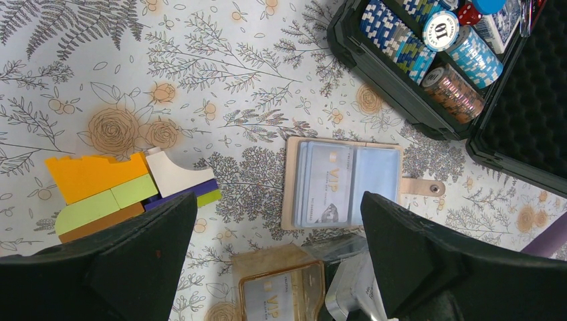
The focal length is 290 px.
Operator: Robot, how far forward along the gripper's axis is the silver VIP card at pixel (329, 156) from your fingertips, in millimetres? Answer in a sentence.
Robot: The approach-axis offset between the TCP and the silver VIP card at pixel (329, 156) is 140 millimetres.
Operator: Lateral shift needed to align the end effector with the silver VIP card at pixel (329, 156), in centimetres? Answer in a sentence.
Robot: Relative to the jaws, the side-to-side position of the silver VIP card at pixel (329, 156) is 5.4 centimetres right.
